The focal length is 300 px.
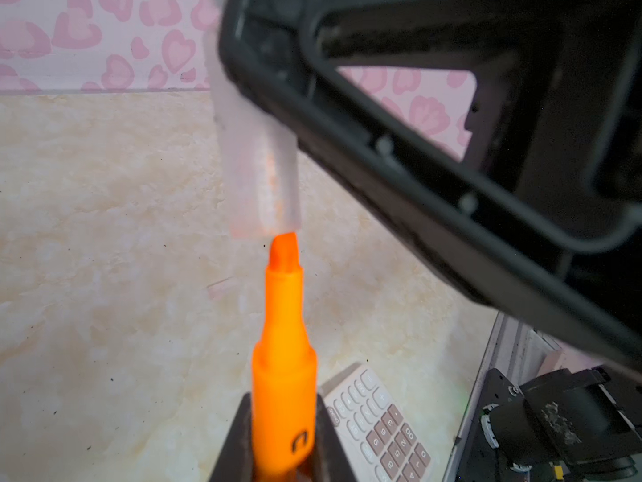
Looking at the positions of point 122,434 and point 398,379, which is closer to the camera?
point 122,434

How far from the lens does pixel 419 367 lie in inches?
17.33

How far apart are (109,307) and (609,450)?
485 mm

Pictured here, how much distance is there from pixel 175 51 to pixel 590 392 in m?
0.763

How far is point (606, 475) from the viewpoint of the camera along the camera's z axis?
311 millimetres

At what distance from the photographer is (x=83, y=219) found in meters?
0.317

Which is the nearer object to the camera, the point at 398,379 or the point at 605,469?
the point at 605,469

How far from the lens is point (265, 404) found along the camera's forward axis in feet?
0.207

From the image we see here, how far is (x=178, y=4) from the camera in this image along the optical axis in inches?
19.72

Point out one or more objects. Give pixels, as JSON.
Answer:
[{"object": "faint loose cap", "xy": [261, 187]}, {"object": "orange pen", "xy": [284, 352]}]

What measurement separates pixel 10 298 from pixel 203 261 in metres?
0.187

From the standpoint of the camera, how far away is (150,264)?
327mm

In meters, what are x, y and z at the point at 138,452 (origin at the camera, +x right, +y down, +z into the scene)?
(-0.150, 0.163, 0.229)

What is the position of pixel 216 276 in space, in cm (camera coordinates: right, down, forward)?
(-13.3, 4.2, 36.2)

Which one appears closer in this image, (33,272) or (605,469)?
(33,272)

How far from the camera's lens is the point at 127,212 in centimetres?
35.2

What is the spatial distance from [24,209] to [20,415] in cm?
20.5

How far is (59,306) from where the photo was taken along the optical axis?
0.256m
